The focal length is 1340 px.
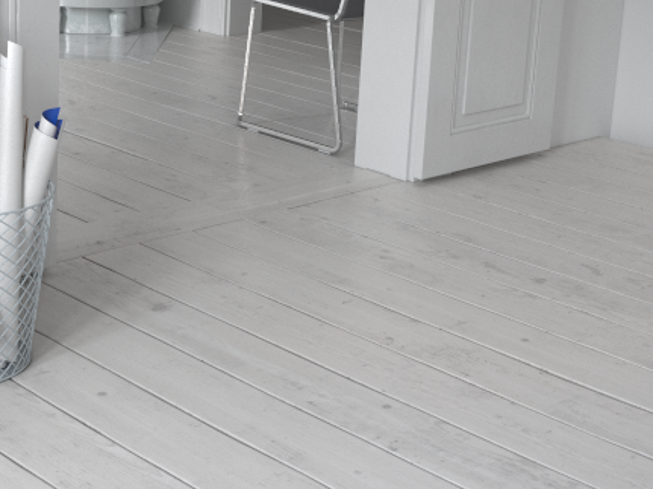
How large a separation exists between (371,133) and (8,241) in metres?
1.78

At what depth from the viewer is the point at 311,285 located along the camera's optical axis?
3.19m

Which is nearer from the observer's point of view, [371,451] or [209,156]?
[371,451]

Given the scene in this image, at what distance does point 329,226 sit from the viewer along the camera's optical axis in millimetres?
3637

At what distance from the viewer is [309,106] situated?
16.5 feet

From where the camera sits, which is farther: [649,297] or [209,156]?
[209,156]

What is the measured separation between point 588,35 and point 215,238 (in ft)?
5.89

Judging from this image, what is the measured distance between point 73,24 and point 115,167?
232cm

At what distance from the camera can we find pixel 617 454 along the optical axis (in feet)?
8.06

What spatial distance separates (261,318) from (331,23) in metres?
1.58

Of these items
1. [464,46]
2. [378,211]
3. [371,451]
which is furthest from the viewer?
[464,46]

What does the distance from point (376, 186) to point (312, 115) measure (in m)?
0.93

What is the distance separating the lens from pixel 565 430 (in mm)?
2541

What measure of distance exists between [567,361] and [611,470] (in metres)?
0.48

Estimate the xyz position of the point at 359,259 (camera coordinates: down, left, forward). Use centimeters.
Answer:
(4, -8, 339)

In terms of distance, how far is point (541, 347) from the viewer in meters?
2.91

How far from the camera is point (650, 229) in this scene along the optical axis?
3782 millimetres

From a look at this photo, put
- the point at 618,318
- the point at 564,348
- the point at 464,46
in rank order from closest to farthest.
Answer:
the point at 564,348 < the point at 618,318 < the point at 464,46

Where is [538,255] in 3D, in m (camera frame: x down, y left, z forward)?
(0.03, -0.55, 3.51)

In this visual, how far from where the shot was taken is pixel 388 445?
2.43 meters

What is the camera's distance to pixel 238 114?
4.67m

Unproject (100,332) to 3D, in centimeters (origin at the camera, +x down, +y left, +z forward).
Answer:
(18, 47, 285)

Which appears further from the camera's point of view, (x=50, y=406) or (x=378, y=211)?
(x=378, y=211)
